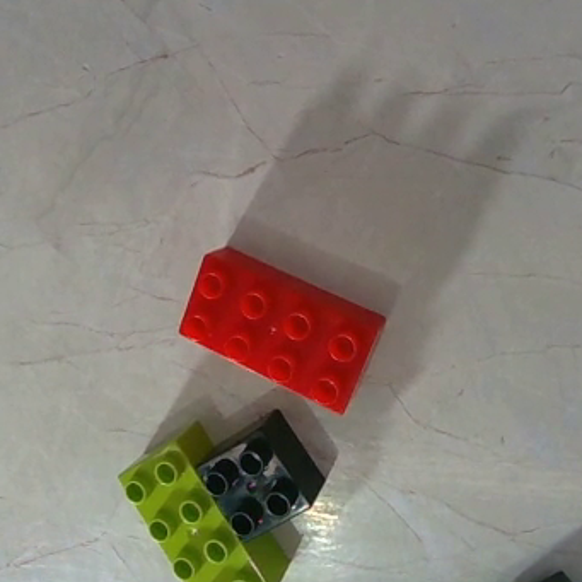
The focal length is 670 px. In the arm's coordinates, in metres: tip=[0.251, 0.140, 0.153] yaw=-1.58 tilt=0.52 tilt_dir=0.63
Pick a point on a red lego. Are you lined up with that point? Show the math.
Red lego: at (291, 331)
Spot straight below the gripper: (399, 293)
Gap right in the picture ≈ -0.032 m
Gap up in the picture ≈ -0.010 m
Picture right, in the arm's axes = (cos(yaw), sin(yaw)) = (cos(-1.58), sin(-1.58)) = (-0.009, -1.000)
Picture up, in the arm's axes = (-sin(yaw), cos(yaw)) = (1.000, -0.009)
Move = gap right × picture right + gap up × picture up = -0.032 × (-0.009, -1.000) + (-0.010) × (1.000, -0.009) = (-0.010, 0.032) m
New position = tip + move = (0.251, 0.140) + (-0.010, 0.032) = (0.241, 0.172) m
Distance to move = √((-0.010)² + 0.032²) = 0.034 m
Lined up (within 0.02 m)? 0.034 ≥ 0.02, so no
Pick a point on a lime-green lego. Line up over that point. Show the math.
Lime-green lego: at (226, 574)
Spot straight below the gripper: (399, 293)
Gap right in the picture ≈ -0.059 m
Gap up in the picture ≈ -0.102 m
Picture right, in the arm's axes = (cos(yaw), sin(yaw)) = (cos(-1.58), sin(-1.58)) = (-0.009, -1.000)
Picture up, in the arm's axes = (-sin(yaw), cos(yaw)) = (1.000, -0.009)
Move = gap right × picture right + gap up × picture up = -0.059 × (-0.009, -1.000) + (-0.102) × (1.000, -0.009) = (-0.101, 0.060) m
New position = tip + move = (0.251, 0.140) + (-0.101, 0.060) = (0.150, 0.200) m
Distance to move = √((-0.101)² + 0.060²) = 0.117 m
Lined up already (within 0.02 m)? 0.117 ≥ 0.02, so no
